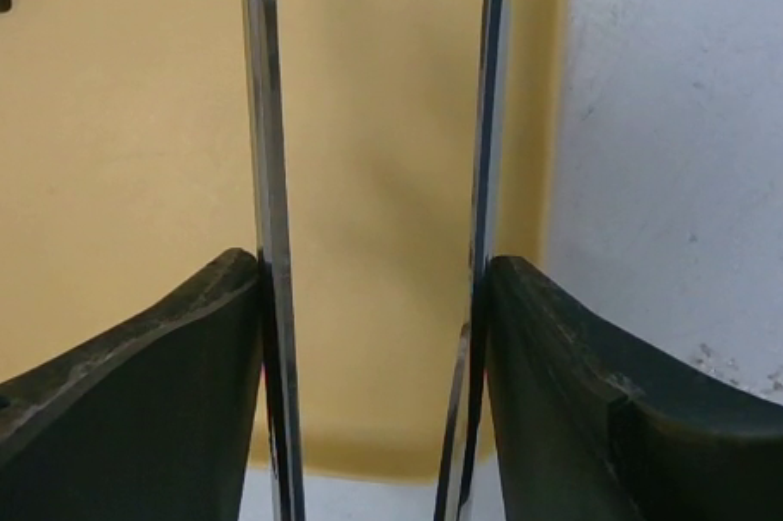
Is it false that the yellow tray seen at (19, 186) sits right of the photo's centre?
yes
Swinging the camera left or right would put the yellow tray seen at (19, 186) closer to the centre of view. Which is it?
left
